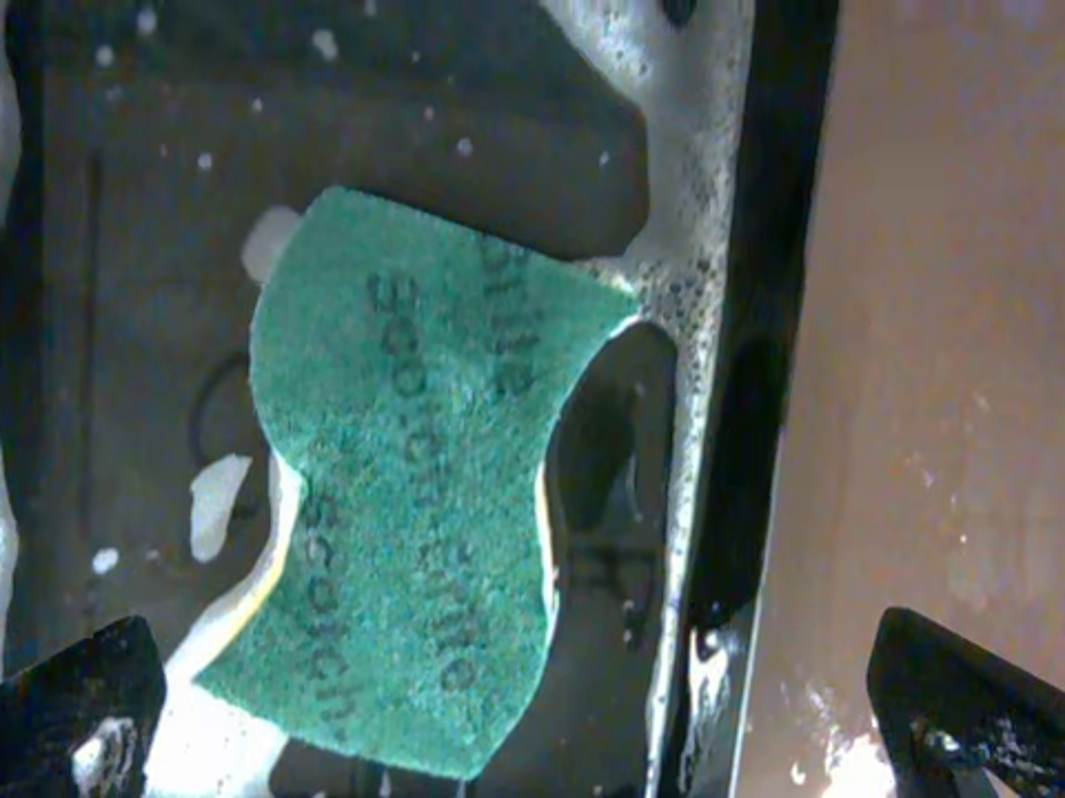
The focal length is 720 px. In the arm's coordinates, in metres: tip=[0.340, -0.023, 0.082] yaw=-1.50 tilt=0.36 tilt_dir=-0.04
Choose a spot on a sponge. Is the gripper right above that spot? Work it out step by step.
Sponge: at (420, 510)
Going straight down, the gripper lands at: (505, 532)
Error right in the picture ≈ -0.018 m
Error up in the picture ≈ 0.004 m
Picture right, in the arm's axes = (cos(yaw), sin(yaw)) = (cos(-1.50), sin(-1.50)) = (0.071, -0.997)
Picture up, in the arm's axes = (-sin(yaw), cos(yaw)) = (0.997, 0.071)
Move = error right × picture right + error up × picture up = -0.018 × (0.071, -0.997) + 0.004 × (0.997, 0.071) = (0.003, 0.018) m
New position = tip + move = (0.340, -0.023) + (0.003, 0.018) = (0.343, -0.005) m
Distance to move = √(0.003² + 0.018²) = 0.018 m
Lined up (within 0.02 m)? 0.018 < 0.02, so yes
